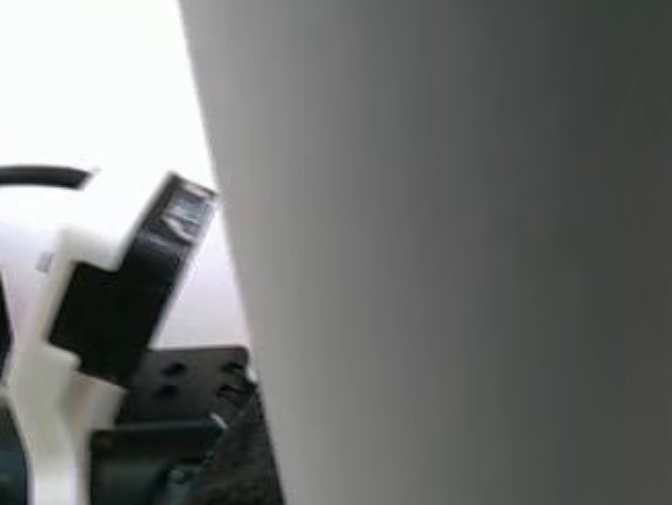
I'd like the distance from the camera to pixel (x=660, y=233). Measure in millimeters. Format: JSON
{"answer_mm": 44}
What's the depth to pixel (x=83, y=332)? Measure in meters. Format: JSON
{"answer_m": 0.202}
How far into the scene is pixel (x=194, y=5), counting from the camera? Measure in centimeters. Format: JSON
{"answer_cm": 5.5}
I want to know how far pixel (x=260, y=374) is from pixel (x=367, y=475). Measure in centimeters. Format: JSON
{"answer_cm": 1.2}
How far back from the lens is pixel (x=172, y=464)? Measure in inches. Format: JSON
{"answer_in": 8.2}
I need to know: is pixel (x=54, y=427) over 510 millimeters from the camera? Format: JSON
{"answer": false}
